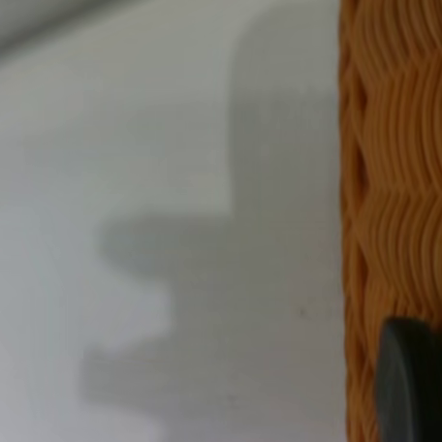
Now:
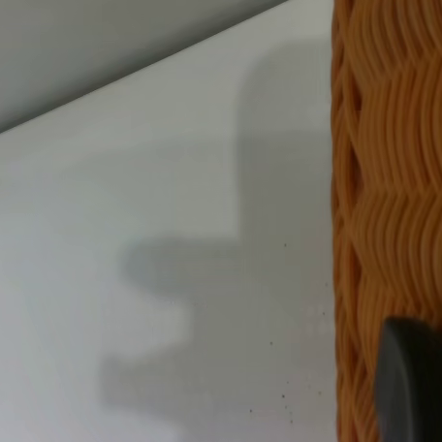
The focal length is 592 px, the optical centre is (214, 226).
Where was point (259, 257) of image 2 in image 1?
[206, 239]
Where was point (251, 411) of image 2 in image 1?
[192, 405]
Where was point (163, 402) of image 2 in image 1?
[97, 395]
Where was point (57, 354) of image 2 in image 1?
out of view
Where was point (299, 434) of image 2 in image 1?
[243, 430]
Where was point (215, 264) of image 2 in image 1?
[158, 246]
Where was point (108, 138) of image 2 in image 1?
[43, 104]
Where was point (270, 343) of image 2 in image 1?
[215, 333]
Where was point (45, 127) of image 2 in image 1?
out of view
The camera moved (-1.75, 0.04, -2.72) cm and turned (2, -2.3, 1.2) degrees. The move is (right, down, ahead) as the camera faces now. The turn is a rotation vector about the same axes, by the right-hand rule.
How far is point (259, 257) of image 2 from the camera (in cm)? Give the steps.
Match in image 1: (206, 239)
Lens distortion: small
Without the rotation = (206, 239) rotated by (-2, 2.3, -1.2) degrees = (230, 260)
Shift in x = 230 − 259 = -29 px
Pixels from centre = 230 − 214 = 16 px
Depth = (focal length × move right − pixels from centre × move ahead) / shift = (592 × (-1.75) − 16 × (-2.72)) / (-29) = (-1036 − (-43.52)) / (-29) = -992.48 / (-29) = 34.2 cm
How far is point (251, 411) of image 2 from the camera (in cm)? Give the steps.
Match in image 1: (192, 405)
Lens distortion: small
Without the rotation = (192, 405) rotated by (-2, 2.3, -1.2) degrees = (220, 428)
Shift in x = 220 − 251 = -31 px
Pixels from centre = 220 − 214 = 6 px
Depth = (focal length × move right − pixels from centre × move ahead) / shift = (592 × (-1.75) − 6 × (-2.72)) / (-31) = (-1036 − (-16.32)) / (-31) = -1019.68 / (-31) = 32.9 cm
